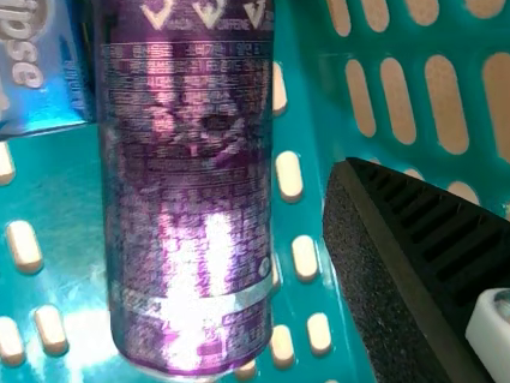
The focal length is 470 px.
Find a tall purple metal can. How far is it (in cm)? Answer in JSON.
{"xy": [187, 126], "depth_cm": 12.0}
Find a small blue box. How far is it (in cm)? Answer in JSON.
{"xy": [15, 11], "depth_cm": 14.5}
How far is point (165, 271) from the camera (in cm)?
12.6
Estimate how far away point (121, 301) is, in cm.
13.4
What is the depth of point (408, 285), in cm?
7.5
